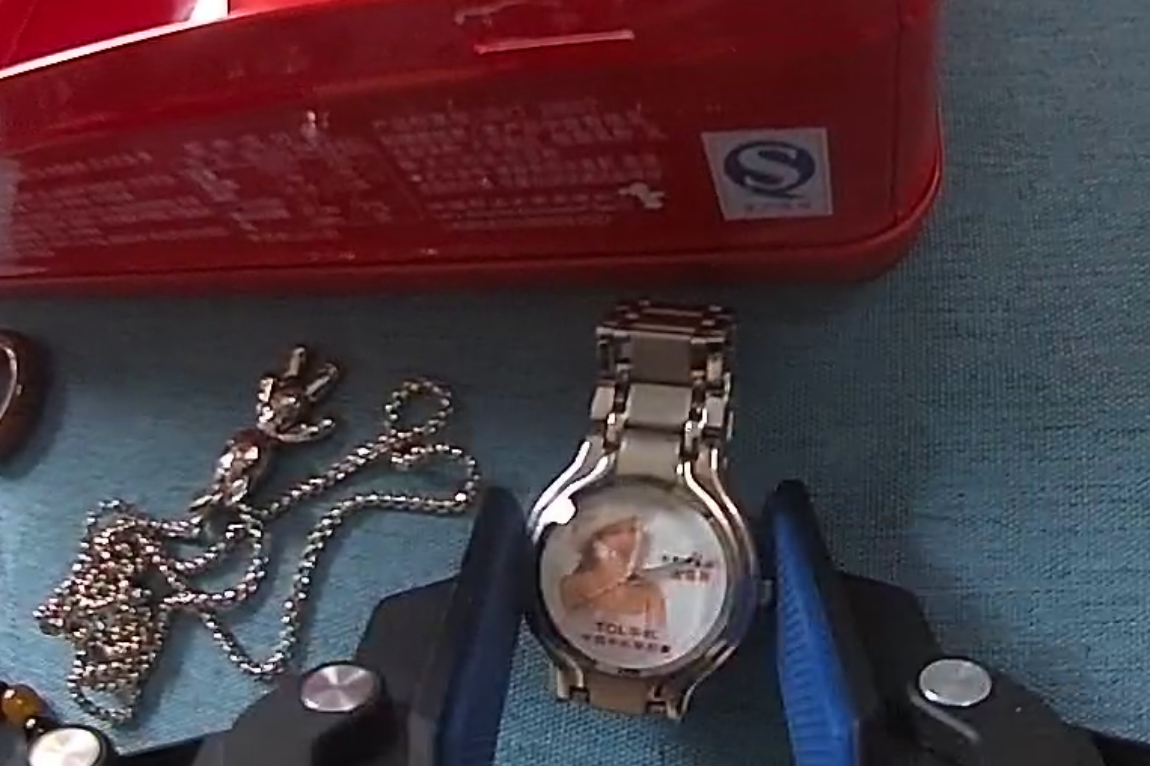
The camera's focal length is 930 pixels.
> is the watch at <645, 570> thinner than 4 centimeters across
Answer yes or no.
yes
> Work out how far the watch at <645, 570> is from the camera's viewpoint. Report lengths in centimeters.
10.7 centimeters
